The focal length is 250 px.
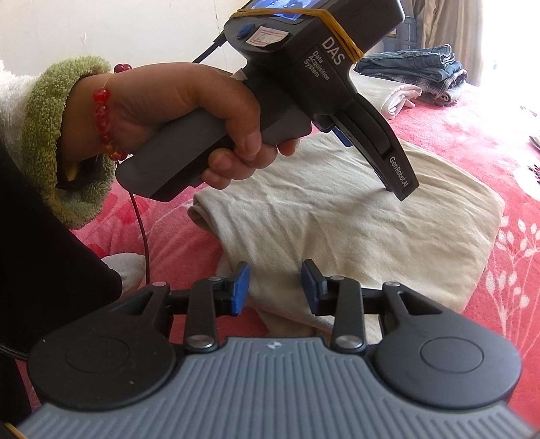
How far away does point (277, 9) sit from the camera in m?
0.094

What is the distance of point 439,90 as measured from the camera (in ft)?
1.419

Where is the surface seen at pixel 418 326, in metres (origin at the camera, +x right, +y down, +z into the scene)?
(0.041, 0.033, 0.057)

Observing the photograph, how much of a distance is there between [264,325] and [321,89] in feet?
0.526

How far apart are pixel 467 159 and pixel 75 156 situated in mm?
470

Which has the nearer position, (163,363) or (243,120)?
(163,363)

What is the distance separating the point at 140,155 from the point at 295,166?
145 millimetres

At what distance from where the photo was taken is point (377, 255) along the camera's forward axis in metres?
0.168

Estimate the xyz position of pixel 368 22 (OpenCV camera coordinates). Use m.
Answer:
(0.043, -0.085, 0.085)

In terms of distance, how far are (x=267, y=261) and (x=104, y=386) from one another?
14.1 cm

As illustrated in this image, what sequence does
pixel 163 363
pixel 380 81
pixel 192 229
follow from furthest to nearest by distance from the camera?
1. pixel 380 81
2. pixel 192 229
3. pixel 163 363

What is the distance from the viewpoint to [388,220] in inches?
7.46

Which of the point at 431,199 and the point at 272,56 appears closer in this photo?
the point at 272,56

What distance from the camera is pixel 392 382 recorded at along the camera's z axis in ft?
0.131

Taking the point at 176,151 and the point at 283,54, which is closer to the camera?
the point at 283,54

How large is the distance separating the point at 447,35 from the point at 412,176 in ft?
6.161

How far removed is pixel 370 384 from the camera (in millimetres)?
41

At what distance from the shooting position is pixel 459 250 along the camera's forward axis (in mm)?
161

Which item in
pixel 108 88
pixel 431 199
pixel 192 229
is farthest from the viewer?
pixel 192 229

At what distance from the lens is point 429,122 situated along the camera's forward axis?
396 millimetres

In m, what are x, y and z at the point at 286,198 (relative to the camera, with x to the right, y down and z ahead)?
(0.010, -0.010, 0.210)

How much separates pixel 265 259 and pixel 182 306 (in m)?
0.093

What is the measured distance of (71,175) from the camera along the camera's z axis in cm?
15.1
